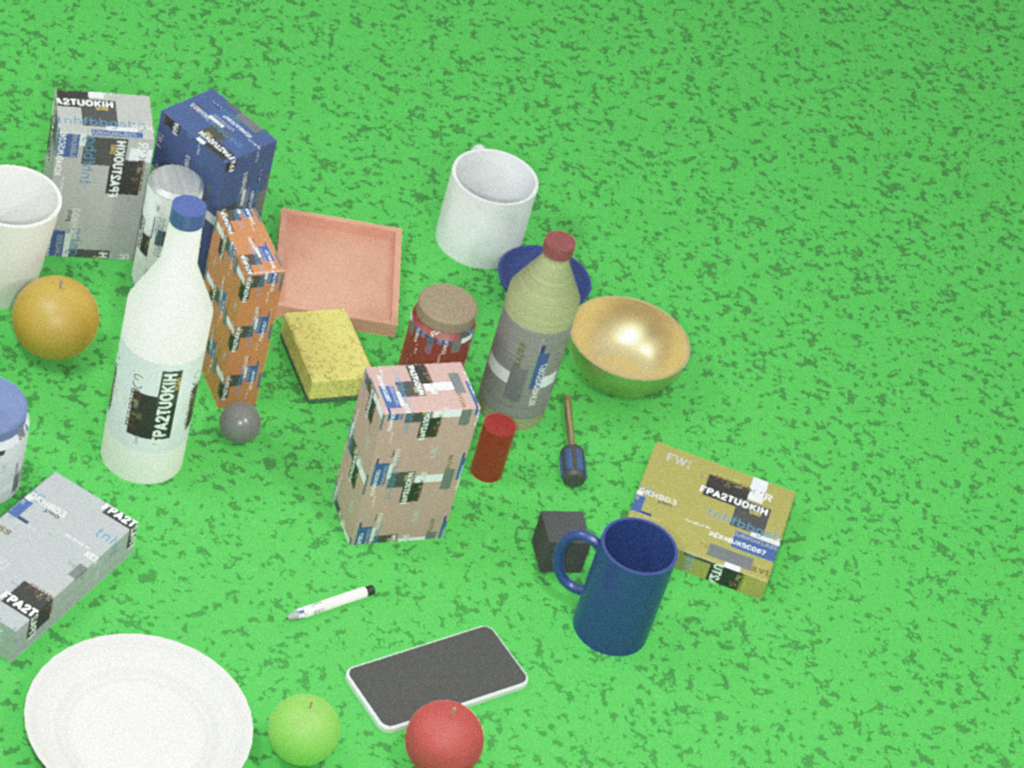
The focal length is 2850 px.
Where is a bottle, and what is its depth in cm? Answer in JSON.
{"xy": [531, 335], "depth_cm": 269.0}
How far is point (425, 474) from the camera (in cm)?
257.1
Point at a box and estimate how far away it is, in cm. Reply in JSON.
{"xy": [54, 557], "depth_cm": 246.1}
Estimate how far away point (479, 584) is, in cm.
260.9
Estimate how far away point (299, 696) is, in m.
2.39
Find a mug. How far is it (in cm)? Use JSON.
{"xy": [485, 207], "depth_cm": 288.8}
